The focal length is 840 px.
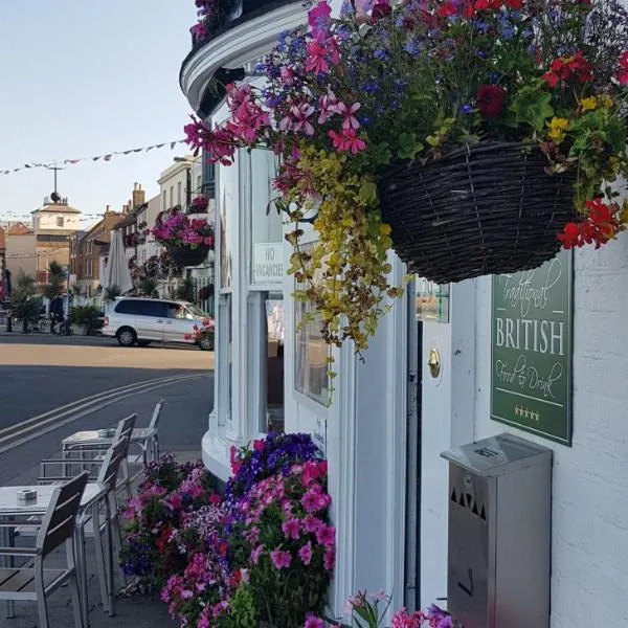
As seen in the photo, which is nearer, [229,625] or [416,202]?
[416,202]

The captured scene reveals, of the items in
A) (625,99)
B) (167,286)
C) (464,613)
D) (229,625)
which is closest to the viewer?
(625,99)

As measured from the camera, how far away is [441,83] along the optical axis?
1.81 m

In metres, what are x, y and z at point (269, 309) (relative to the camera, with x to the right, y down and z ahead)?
(-0.30, -0.03, 5.61)

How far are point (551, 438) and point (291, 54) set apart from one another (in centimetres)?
126

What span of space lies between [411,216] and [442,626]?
1.20 m

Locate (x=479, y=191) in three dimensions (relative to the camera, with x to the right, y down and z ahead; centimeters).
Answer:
(34, -26, 174)

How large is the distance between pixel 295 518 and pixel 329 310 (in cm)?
189

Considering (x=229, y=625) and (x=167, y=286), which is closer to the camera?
(x=229, y=625)

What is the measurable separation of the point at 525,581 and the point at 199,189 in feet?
21.9

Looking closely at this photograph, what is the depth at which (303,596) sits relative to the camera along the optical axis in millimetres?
3740

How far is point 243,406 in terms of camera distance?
5.68 meters

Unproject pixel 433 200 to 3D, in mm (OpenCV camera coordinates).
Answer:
(259, -246, 1815)

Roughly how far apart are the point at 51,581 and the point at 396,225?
3348 mm

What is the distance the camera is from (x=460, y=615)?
247 centimetres

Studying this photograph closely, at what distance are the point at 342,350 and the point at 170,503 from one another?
85.9 inches

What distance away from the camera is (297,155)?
1906mm

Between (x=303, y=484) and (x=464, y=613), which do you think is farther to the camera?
(x=303, y=484)

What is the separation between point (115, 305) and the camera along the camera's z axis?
97.7 ft

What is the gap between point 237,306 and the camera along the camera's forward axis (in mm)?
5719

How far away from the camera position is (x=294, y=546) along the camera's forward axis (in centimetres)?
375

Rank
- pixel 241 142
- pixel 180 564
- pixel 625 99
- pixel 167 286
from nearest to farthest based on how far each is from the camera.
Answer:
1. pixel 625 99
2. pixel 241 142
3. pixel 180 564
4. pixel 167 286

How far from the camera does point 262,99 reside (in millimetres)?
2098
